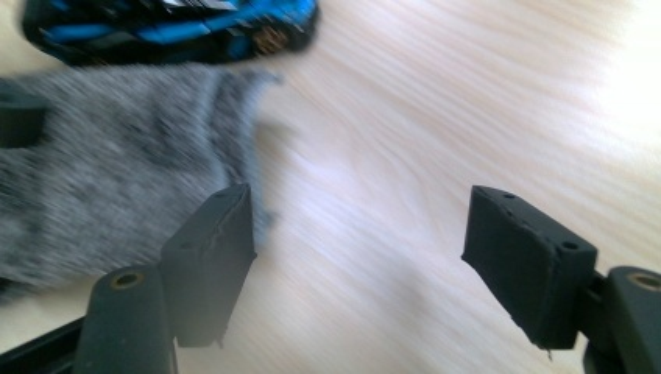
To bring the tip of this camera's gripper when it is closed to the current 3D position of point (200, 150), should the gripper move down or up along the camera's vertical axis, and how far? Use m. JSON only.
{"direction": "up", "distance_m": 0.021}

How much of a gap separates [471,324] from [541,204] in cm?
6.6

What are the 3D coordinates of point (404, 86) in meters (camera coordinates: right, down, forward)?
(0.041, -0.055, 0.185)

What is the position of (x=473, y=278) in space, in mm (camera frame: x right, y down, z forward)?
(60, 38, 141)

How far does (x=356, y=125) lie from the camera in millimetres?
174

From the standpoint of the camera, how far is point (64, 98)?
0.140 metres

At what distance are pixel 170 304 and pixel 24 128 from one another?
12.1 cm

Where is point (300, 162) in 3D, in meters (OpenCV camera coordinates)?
(-0.014, -0.012, 0.165)

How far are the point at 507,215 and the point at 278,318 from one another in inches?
3.72

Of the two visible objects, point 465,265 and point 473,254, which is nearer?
point 473,254

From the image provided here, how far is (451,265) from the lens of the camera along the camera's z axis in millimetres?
143

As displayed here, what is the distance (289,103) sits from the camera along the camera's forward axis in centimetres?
18.1

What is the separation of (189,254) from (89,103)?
0.115 metres

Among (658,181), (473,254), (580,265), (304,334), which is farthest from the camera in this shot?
(658,181)

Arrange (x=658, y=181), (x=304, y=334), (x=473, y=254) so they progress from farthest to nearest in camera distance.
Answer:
(x=658, y=181)
(x=304, y=334)
(x=473, y=254)

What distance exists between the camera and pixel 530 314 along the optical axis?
0.243ft

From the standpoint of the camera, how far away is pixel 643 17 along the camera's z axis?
20.5cm

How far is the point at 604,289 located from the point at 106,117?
17.2cm

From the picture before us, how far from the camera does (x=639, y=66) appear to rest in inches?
7.45

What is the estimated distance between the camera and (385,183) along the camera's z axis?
6.30 inches

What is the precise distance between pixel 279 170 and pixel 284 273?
0.162ft

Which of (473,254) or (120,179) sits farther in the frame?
(120,179)

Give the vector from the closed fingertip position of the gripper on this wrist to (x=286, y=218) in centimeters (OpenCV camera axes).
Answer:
(-2.9, 0.8, 4.1)

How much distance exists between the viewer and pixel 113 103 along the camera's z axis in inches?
5.53

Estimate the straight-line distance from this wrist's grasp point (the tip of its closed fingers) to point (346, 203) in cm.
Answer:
4.4

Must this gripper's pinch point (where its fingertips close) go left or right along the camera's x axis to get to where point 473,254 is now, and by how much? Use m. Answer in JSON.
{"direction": "right", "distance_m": 0.033}

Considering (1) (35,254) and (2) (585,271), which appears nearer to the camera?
(2) (585,271)
